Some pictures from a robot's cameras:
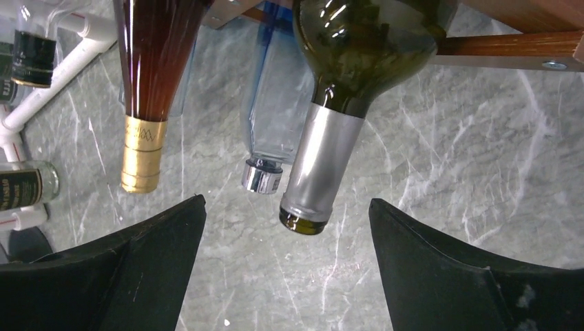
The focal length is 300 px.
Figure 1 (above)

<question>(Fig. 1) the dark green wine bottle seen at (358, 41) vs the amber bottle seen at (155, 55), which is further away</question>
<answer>That would be the amber bottle.</answer>
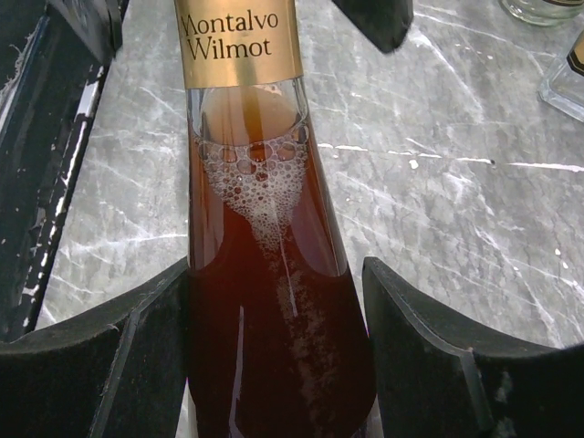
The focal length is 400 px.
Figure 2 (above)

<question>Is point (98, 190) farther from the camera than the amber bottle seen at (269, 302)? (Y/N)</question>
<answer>Y</answer>
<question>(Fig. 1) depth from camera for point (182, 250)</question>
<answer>I'd estimate 117 millimetres.</answer>
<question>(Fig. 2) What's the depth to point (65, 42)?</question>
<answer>Looks like 335 millimetres.</answer>
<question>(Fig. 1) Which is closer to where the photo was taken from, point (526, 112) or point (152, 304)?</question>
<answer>That would be point (152, 304).</answer>
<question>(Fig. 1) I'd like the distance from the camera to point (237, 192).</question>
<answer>Somewhere near 375 millimetres.</answer>
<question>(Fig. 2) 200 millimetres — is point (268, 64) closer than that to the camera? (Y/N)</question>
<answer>Y</answer>
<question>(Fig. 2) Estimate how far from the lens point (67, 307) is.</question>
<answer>The camera is 271 millimetres from point (67, 307).</answer>
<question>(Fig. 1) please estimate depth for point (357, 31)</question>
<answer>Depth: 124 millimetres.</answer>
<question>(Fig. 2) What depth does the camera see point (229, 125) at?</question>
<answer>About 88 millimetres from the camera.</answer>
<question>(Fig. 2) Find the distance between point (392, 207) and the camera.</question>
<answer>295 millimetres or so.</answer>
